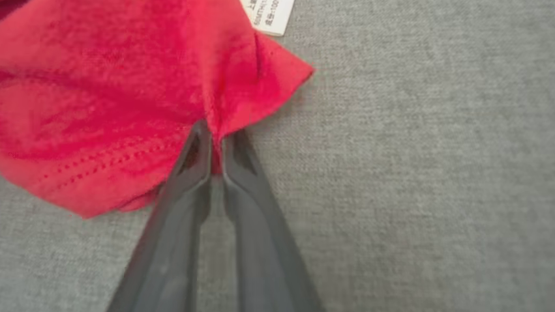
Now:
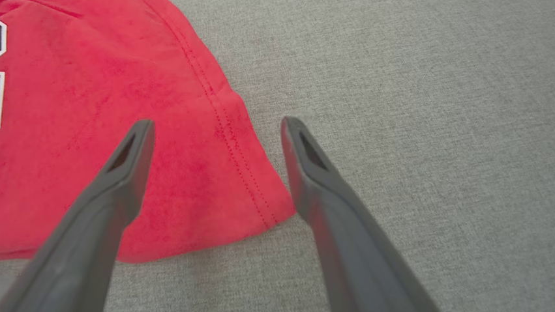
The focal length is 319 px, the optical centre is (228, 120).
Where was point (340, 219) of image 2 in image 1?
on the gripper
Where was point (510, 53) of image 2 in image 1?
out of view
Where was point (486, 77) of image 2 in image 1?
out of view
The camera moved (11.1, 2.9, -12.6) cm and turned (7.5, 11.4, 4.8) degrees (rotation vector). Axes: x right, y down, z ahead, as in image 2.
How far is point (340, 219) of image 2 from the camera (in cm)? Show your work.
In image 1: it moves with the camera, so can't triangulate
Depth by eye ≈ 7.2 cm
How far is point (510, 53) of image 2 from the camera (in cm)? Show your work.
In image 1: out of view, so can't triangulate
Depth by eye ≈ 18.9 cm
